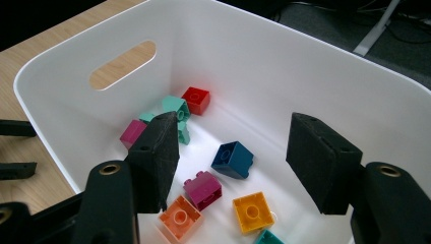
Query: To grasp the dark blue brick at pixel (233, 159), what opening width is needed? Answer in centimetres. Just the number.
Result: 4.2
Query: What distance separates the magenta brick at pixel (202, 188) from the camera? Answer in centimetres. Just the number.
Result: 22.0
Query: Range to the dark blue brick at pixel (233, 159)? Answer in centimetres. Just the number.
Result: 23.8
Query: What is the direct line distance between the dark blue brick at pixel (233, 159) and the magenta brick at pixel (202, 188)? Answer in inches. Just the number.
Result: 1.8
